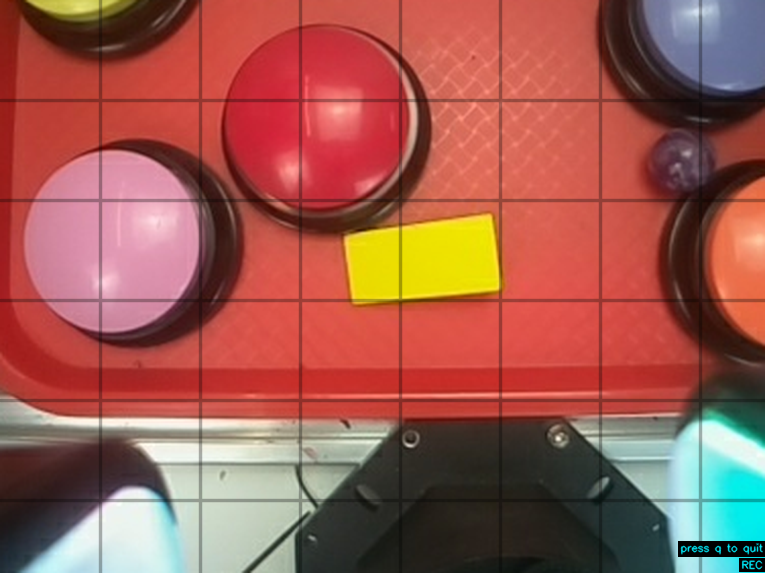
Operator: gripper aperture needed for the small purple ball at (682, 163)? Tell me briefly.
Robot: Best guess: 27 mm.
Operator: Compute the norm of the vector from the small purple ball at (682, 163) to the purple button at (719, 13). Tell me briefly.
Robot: About 62 mm apart.
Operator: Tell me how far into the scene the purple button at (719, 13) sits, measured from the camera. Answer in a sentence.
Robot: The purple button at (719, 13) sits about 263 mm away.
